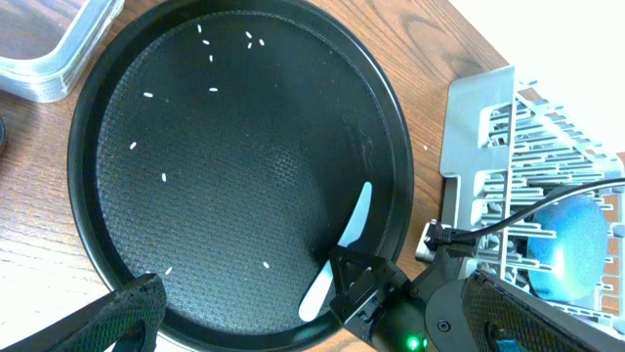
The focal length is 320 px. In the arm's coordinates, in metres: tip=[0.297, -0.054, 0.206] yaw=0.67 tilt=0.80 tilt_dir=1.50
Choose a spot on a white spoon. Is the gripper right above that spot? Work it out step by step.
White spoon: pixel (313, 299)
Spot straight below the gripper: (172, 236)
Offset right in the image ~ 0.143 m
Offset up in the image ~ -0.071 m
Image right, in the arm's axes = (cos(yaw), sin(yaw)) = (cos(0.67), sin(0.67)) = (0.784, 0.621)
Image up, in the arm's axes = (-sin(yaw), cos(yaw)) = (-0.621, 0.784)
Move = offset right * image right + offset up * image up = 0.143 * (0.784, 0.621) + (-0.071) * (-0.621, 0.784) = (0.156, 0.033) m
Target = tip + move = (0.297, -0.054) + (0.156, 0.033) = (0.453, -0.021) m
Distance to move = sqrt(0.156**2 + 0.033**2) = 0.159 m
Lined up (within 0.02 m)? 0.159 >= 0.02, so no
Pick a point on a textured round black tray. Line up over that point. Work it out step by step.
Textured round black tray: pixel (268, 146)
Spot straight below the gripper: (172, 236)
Offset right in the image ~ 0.086 m
Offset up in the image ~ 0.088 m
Image right, in the arm's axes = (cos(yaw), sin(yaw)) = (cos(0.67), sin(0.67)) = (0.784, 0.621)
Image up, in the arm's axes = (-sin(yaw), cos(yaw)) = (-0.621, 0.784)
Move = offset right * image right + offset up * image up = 0.086 * (0.784, 0.621) + 0.088 * (-0.621, 0.784) = (0.013, 0.122) m
Target = tip + move = (0.297, -0.054) + (0.013, 0.122) = (0.310, 0.068) m
Distance to move = sqrt(0.013**2 + 0.122**2) = 0.123 m
Lined up to begin with (within 0.02 m)? 0.123 >= 0.02, so no
